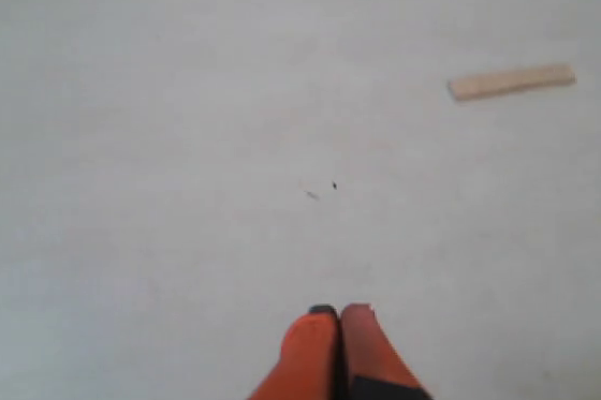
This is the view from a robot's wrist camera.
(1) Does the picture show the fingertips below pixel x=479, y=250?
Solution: yep
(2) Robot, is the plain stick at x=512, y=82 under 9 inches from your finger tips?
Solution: nope
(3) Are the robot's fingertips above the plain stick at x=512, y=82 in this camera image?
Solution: nope
